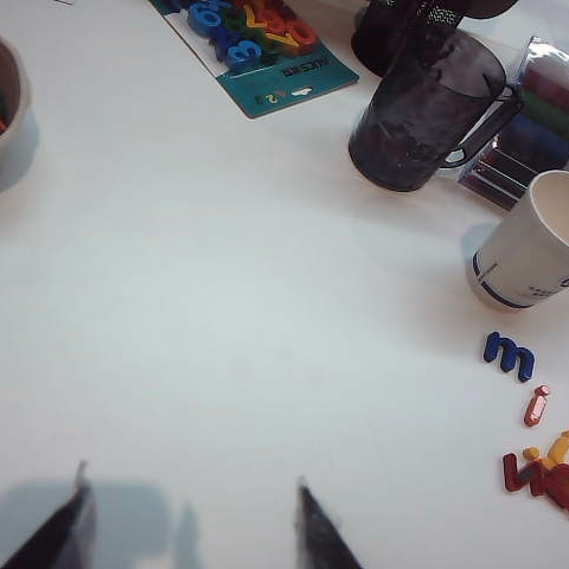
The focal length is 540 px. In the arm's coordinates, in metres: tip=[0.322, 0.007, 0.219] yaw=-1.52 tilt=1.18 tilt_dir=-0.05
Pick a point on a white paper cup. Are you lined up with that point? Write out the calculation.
White paper cup: at (556, 237)
Going straight down, the gripper lands: below the image
Offset right in the image ≈ 0.222 m
Offset up in the image ≈ 0.188 m
Image right, in the arm's axes = (cos(yaw), sin(yaw)) = (cos(-1.52), sin(-1.52)) = (0.051, -0.999)
Image up, in the arm's axes = (-sin(yaw), cos(yaw)) = (0.999, 0.051)
Move = offset right × image right + offset up × image up = 0.222 × (0.051, -0.999) + 0.188 × (0.999, 0.051) = (0.199, -0.212) m
Goal = tip + move = (0.322, 0.007) + (0.199, -0.212) = (0.521, -0.205) m
Distance to move = √(0.199² + (-0.212)²) = 0.291 m
Lined up (within 0.02 m)? 0.291 ≥ 0.02, so no
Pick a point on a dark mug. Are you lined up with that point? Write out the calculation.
Dark mug: at (408, 119)
Going straight down, the gripper lands: below the image
Offset right in the image ≈ 0.152 m
Offset up in the image ≈ 0.294 m
Image right, in the arm's axes = (cos(yaw), sin(yaw)) = (cos(-1.52), sin(-1.52)) = (0.051, -0.999)
Image up, in the arm's axes = (-sin(yaw), cos(yaw)) = (0.999, 0.051)
Move = offset right × image right + offset up × image up = 0.152 × (0.051, -0.999) + 0.294 × (0.999, 0.051) = (0.301, -0.137) m
Goal = tip + move = (0.322, 0.007) + (0.301, -0.137) = (0.623, -0.130) m
Distance to move = √(0.301² + (-0.137)²) = 0.331 m
Lined up (within 0.02 m)? 0.331 ≥ 0.02, so no
